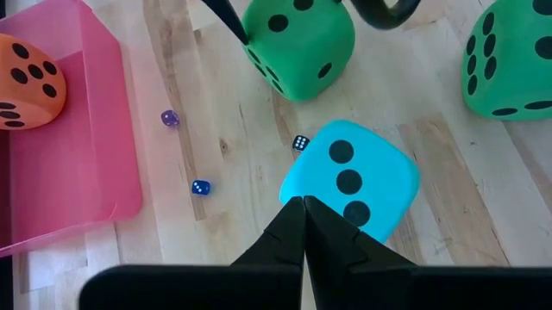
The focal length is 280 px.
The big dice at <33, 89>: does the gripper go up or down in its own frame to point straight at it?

Up.

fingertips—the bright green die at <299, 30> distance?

Approx. 6.4 in.

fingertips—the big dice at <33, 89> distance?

Approx. 14.0 in.

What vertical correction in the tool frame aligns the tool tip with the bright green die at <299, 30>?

Up by 2.9 in.

